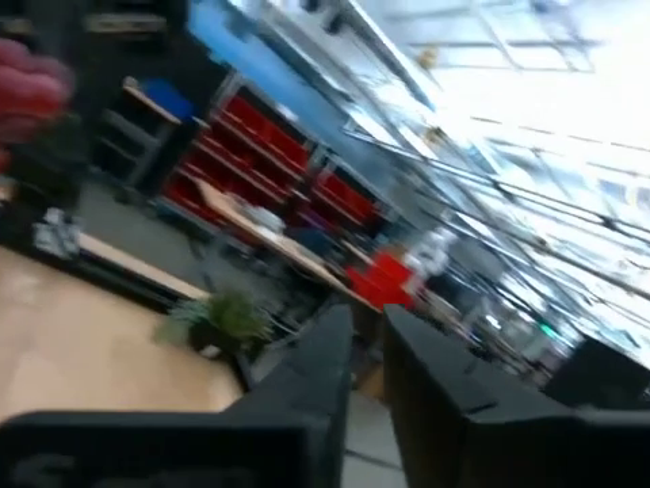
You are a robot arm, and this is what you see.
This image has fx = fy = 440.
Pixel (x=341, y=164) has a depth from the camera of 16 feet.
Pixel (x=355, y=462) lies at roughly 8 feet from the camera.
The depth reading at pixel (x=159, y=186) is 14 feet.
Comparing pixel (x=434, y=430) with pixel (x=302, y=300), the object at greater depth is pixel (x=302, y=300).
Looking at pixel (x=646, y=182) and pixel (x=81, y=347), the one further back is pixel (x=646, y=182).
